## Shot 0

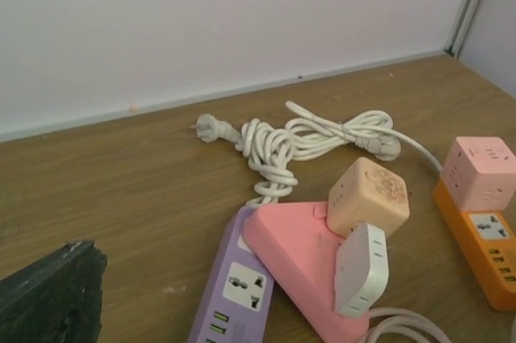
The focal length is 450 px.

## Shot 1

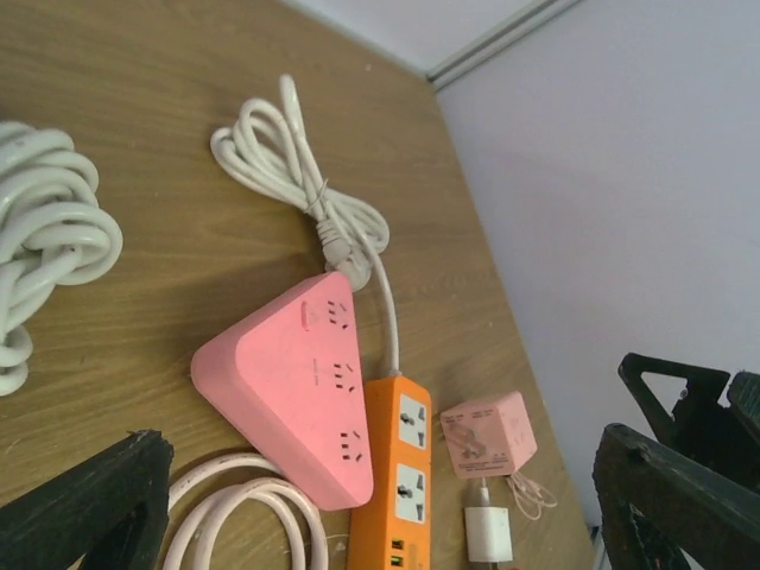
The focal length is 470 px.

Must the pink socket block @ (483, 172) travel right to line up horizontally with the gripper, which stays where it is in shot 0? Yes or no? no
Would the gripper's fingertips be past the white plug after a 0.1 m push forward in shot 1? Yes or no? no
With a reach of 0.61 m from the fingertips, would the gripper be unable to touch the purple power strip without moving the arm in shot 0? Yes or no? no
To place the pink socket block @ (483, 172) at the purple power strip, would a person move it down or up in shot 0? down
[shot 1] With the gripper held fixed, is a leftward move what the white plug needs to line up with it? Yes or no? yes
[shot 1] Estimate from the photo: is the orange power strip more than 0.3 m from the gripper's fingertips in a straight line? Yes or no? no
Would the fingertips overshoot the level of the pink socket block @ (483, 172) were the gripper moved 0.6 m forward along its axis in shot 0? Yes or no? yes
